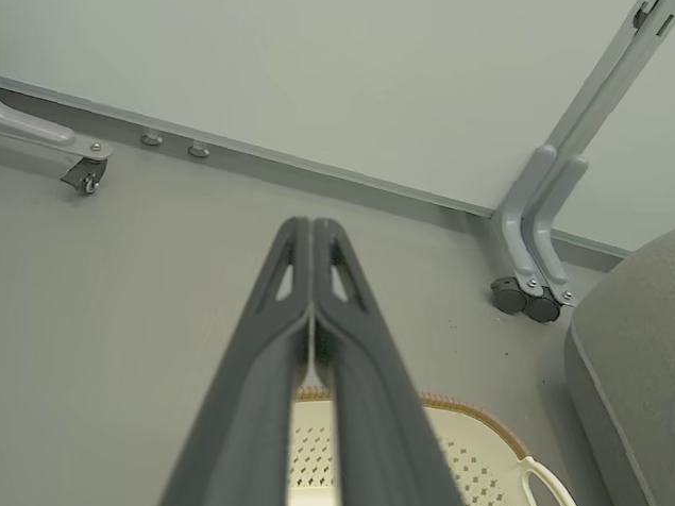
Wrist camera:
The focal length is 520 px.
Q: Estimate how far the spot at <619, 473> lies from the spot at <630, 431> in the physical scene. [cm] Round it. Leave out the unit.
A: 5
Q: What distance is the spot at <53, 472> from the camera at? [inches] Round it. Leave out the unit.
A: 19
